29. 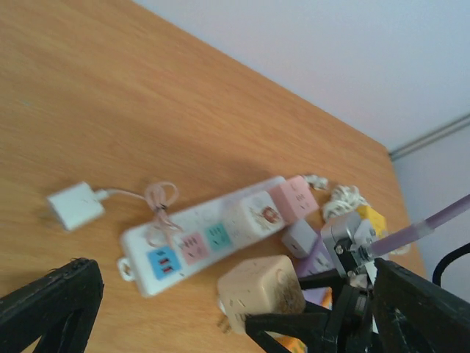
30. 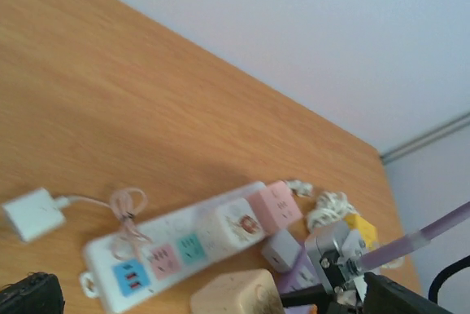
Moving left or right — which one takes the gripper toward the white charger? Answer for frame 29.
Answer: Left
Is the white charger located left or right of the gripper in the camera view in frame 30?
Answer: Left
